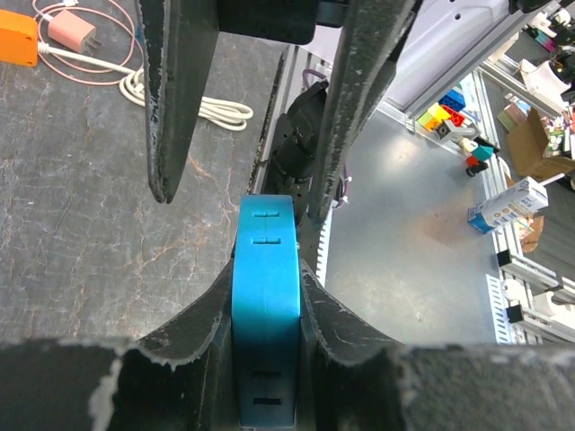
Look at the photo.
<question>Does the point at <373, 170> appear closer to the camera than the point at <343, 219> in this picture? Format: JSON</question>
<answer>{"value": false}</answer>
<question>Tell me the distance from the camera to the point at <7, 69>. (in inches) Format: JSON</question>
<answer>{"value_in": 17.6}</answer>
<question>How much further from the lens than the point at <112, 277> is the point at <472, 167> in inches? Format: JSON</question>
<answer>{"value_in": 17.7}</answer>
<question>Where along the depth axis is the point at <129, 102>, counting from the camera in inches? Format: JSON</question>
<answer>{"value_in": 20.1}</answer>
